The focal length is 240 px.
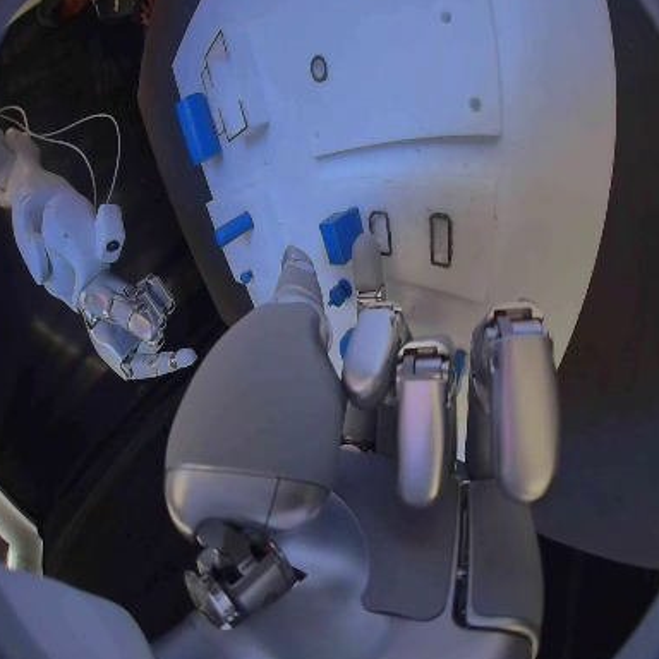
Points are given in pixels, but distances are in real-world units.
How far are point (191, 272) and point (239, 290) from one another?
2.693 feet

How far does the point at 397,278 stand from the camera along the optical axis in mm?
142

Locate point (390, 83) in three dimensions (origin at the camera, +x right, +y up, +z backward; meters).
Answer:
(0.027, 0.090, -0.081)

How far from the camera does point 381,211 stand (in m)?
0.123

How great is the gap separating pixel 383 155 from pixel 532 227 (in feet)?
0.270

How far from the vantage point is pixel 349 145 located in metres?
0.113

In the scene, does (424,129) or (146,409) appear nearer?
(424,129)

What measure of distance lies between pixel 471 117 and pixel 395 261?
0.078 m

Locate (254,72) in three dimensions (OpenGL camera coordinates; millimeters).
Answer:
(-57, 151, -126)

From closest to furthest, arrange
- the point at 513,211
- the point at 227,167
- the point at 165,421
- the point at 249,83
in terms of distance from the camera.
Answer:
1. the point at 513,211
2. the point at 249,83
3. the point at 227,167
4. the point at 165,421

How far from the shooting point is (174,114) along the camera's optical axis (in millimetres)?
256

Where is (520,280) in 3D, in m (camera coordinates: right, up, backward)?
(0.097, 0.019, -0.093)

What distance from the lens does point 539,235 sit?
77 millimetres

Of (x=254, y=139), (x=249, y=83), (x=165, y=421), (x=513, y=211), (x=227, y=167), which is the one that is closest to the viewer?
(x=513, y=211)

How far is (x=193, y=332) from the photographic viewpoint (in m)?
1.142

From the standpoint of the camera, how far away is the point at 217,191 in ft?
0.855

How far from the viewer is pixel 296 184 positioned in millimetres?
167

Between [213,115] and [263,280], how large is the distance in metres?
0.157

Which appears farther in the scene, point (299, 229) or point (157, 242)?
point (157, 242)

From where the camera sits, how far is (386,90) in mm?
84

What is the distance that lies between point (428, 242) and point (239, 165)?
0.639 feet

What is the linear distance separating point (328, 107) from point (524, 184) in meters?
0.106

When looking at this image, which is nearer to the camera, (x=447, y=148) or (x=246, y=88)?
(x=447, y=148)
